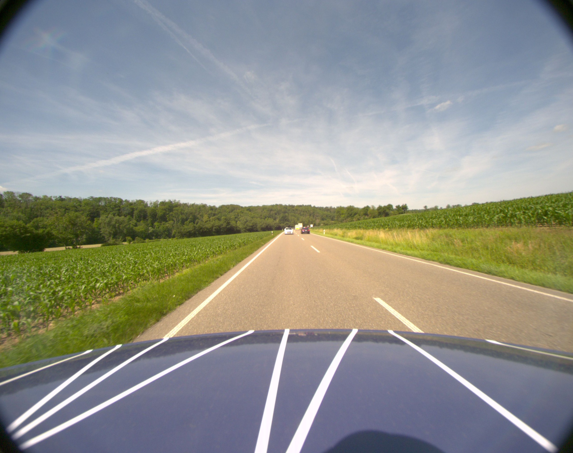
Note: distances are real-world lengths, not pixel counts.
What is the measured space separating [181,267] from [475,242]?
49.1 feet

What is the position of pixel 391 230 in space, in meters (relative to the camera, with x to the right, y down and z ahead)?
(10.74, 0.14, 20.75)

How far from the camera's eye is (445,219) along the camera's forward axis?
17.3 m

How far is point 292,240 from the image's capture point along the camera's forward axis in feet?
79.5

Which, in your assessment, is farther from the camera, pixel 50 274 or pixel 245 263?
pixel 50 274

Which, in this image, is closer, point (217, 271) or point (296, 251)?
point (217, 271)

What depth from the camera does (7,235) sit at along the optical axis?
53407 mm

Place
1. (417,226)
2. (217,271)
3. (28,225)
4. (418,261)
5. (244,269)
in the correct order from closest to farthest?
(217,271), (244,269), (418,261), (417,226), (28,225)

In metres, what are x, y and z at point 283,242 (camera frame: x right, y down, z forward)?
(-0.42, 1.45, 21.63)

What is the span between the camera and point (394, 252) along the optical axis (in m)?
11.2

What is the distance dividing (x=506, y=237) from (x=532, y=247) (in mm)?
2008

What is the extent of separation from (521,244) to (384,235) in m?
11.1

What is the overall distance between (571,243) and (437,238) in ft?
17.3

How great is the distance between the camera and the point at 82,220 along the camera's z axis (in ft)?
231

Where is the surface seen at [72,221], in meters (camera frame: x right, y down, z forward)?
(-73.38, -2.57, 68.62)

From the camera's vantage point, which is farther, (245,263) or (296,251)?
(296,251)

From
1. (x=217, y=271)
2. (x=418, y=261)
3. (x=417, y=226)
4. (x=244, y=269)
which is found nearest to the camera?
(x=217, y=271)

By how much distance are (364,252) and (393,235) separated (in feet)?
22.7

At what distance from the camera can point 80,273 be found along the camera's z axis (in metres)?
9.78

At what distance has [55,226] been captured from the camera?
63679mm

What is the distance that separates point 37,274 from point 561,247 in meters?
22.4

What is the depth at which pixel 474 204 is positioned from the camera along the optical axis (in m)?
32.9

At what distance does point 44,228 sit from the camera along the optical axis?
6116 cm
